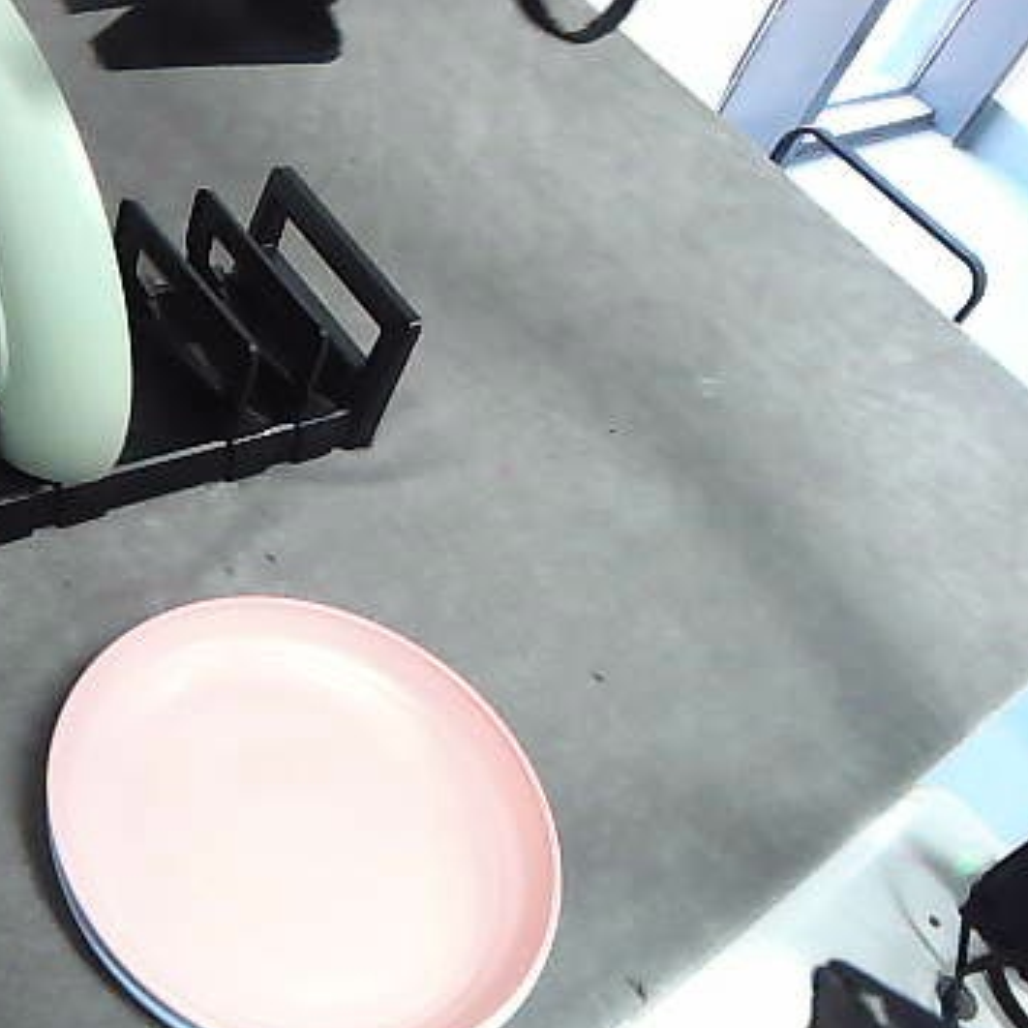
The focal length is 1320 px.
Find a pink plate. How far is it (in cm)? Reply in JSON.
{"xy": [303, 829], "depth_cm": 51.6}
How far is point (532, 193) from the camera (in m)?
0.877
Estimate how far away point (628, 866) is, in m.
0.567
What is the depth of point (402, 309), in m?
0.622
